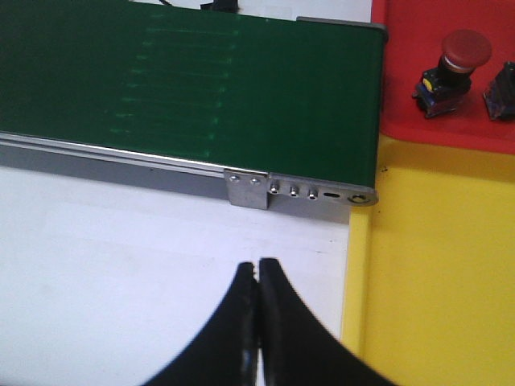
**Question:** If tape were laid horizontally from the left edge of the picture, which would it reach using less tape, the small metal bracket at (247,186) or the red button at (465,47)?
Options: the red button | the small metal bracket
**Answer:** the small metal bracket

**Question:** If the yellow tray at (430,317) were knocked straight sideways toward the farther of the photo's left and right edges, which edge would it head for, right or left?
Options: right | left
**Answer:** left

